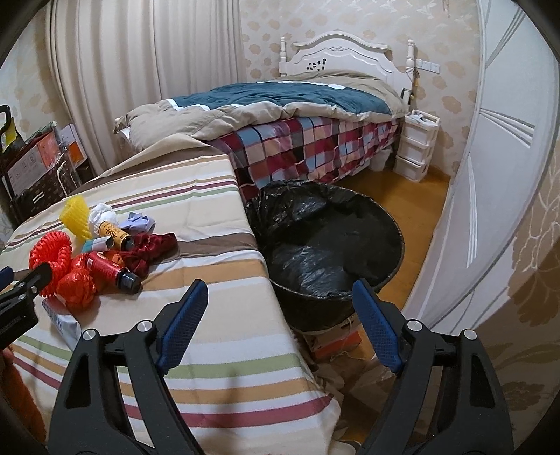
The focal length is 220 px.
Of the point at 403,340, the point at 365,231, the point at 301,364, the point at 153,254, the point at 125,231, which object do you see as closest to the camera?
the point at 403,340

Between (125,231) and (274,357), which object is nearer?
(274,357)

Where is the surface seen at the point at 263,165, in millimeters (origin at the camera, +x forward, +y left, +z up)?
(677, 55, 195)

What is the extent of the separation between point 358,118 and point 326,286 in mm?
904

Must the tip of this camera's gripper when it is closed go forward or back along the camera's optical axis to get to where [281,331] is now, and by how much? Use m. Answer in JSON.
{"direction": "forward", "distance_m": 0.027}

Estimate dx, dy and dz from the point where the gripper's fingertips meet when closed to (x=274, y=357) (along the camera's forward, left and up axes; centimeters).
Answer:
(0.9, 0.5, -6.1)

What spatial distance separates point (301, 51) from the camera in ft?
6.148

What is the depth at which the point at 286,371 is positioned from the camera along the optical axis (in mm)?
130

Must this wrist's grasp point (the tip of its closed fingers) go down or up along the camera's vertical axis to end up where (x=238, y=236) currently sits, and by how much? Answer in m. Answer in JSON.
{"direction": "up", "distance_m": 0.025}

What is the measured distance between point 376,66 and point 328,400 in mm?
2270

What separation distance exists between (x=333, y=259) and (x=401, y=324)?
1.167ft

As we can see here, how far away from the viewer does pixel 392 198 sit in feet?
4.524

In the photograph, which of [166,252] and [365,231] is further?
[365,231]

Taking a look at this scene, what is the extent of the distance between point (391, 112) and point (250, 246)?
1529mm

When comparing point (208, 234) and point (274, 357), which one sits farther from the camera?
point (208, 234)

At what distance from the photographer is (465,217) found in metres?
0.445

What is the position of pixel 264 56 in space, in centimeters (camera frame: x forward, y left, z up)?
(209.6, 20.2, 213.4)

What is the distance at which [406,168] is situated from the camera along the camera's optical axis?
1.560 metres

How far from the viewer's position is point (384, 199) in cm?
137.4

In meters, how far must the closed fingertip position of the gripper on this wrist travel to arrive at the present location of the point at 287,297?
0.155

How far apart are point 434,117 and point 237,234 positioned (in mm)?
1996

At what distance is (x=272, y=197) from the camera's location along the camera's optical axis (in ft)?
1.369

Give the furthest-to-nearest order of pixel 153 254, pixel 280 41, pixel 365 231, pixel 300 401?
pixel 280 41, pixel 365 231, pixel 153 254, pixel 300 401

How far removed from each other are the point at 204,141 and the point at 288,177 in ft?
1.176

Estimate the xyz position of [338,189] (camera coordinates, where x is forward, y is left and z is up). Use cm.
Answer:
(43.5, -12.0, 7.5)

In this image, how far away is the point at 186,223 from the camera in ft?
0.835

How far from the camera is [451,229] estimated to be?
1.949ft
